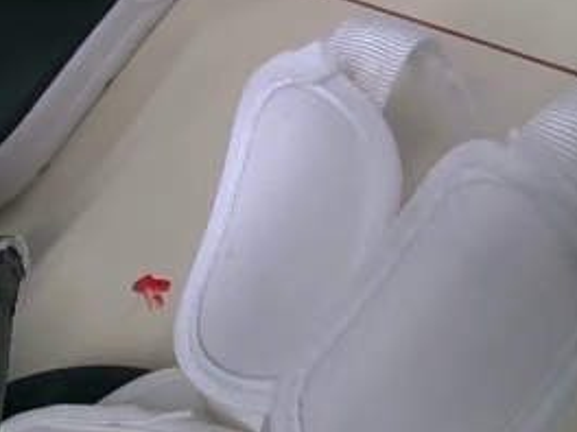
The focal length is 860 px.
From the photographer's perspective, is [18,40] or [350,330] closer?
[350,330]

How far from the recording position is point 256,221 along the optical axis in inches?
8.45

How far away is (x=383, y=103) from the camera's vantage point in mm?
214

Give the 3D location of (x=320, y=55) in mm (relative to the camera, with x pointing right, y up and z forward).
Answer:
(8, 41, 218)

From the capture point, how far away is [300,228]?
0.695ft

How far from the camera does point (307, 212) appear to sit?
0.212m

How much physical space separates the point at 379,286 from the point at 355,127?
3.43 inches

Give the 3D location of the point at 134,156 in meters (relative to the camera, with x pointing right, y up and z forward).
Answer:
(-0.057, 0.022, 0.312)

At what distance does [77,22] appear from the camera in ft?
1.063

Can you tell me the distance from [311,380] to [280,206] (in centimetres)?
8.5

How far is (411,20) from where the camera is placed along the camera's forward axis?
1.024 feet

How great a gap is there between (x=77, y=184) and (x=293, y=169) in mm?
125

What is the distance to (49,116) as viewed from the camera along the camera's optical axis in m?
0.314

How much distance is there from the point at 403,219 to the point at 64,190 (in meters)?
0.206

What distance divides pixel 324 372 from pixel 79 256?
0.178 metres

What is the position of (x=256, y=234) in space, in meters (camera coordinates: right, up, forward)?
(-0.008, -0.005, 0.213)

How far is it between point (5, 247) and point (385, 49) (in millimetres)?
135

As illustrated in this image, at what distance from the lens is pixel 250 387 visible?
0.192 metres

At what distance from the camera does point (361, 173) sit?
0.209 m
